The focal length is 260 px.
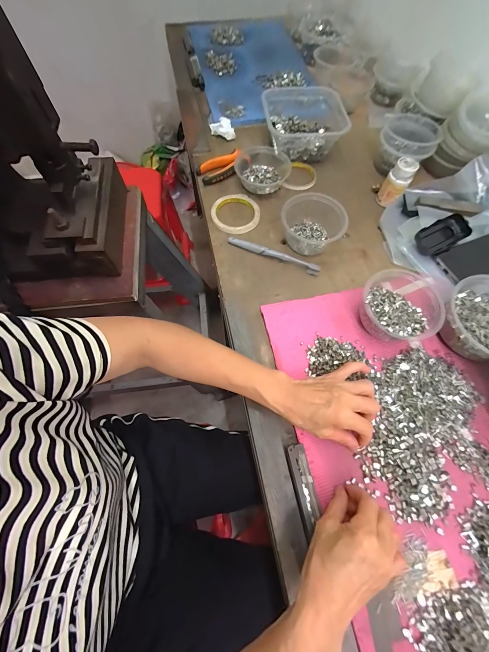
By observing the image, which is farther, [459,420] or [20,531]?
[459,420]

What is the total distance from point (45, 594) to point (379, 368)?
443 millimetres

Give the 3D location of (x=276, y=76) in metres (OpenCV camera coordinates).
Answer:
(0.086, -0.666, 0.700)

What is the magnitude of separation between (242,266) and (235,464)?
1.215 ft

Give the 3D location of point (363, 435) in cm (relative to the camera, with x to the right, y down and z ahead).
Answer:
(15.0, 13.9, 33.3)

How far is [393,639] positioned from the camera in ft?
0.93

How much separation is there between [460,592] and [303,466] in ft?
0.70

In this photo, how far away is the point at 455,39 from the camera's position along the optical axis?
3.878 ft

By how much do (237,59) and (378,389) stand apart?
0.95m

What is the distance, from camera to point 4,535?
0.595 ft

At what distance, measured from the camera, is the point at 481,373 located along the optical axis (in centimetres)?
39.8

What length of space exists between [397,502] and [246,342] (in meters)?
0.29

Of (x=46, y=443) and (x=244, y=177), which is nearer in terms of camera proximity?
(x=46, y=443)

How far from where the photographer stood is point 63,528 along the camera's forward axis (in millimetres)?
226

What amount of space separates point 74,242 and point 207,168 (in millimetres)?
316

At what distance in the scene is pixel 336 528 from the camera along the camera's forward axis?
0.28 meters

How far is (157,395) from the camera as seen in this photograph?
1019 millimetres

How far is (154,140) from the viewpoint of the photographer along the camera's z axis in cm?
135.6

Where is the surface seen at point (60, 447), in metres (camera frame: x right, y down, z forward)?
(-0.172, 0.113, 0.245)

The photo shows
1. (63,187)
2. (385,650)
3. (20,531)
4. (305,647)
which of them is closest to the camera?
(20,531)

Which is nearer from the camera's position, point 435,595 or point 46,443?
point 46,443

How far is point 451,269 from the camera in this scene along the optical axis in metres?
0.47

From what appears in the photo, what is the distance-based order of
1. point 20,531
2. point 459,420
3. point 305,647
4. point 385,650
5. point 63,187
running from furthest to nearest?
1. point 63,187
2. point 459,420
3. point 385,650
4. point 305,647
5. point 20,531
